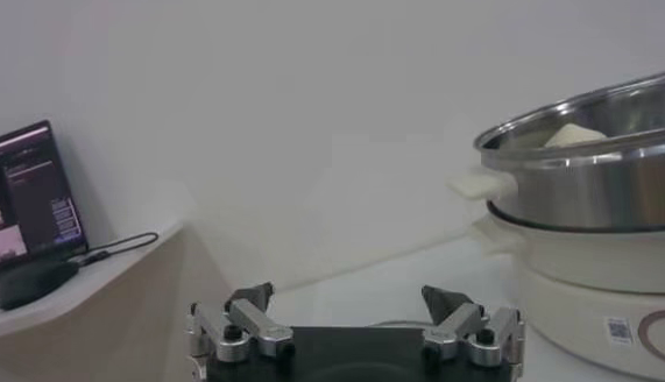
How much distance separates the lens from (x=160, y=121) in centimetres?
69.7

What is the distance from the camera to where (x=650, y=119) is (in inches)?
18.14

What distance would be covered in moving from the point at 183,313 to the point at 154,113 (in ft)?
1.321

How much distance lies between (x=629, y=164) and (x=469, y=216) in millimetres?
457

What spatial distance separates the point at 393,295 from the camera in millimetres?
609

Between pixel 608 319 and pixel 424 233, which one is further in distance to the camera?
pixel 424 233

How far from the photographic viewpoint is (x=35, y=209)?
710 mm

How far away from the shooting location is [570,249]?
1.082ft

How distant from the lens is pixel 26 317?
0.424 m

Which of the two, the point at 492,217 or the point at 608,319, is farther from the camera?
the point at 492,217

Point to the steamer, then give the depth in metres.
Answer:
(612, 156), 0.278 metres

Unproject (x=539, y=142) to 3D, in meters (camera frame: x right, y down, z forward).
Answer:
(0.267, -0.062, 0.492)

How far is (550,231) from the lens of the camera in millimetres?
332

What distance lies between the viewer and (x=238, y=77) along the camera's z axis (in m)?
0.677

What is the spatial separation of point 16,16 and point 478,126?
32.71 inches

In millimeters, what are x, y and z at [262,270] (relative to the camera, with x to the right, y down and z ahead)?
(-138, 158, 757)

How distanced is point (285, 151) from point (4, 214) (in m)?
0.547

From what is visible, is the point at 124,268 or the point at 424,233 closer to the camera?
the point at 124,268

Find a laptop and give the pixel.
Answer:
[13,202]
